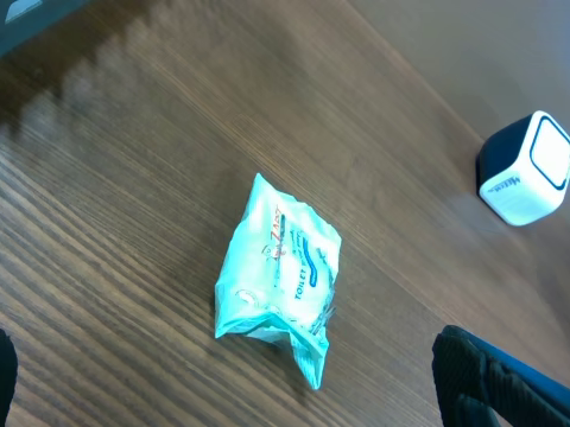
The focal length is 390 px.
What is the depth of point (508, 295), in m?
0.428
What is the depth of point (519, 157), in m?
0.458
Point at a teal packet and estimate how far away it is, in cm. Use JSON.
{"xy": [273, 288], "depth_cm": 21.0}
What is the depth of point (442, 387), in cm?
8.7
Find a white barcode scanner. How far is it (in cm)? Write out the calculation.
Pixel: (526, 155)
Endpoints: (490, 206), (564, 132)
Span in pixels = sqrt((564 - 490)^2 + (206 - 132)^2) = 105 px
True span ≈ 13.4 cm
Distance = focal length * true span / span in pixels = 390 * 13.4 / 105 = 49.8 cm
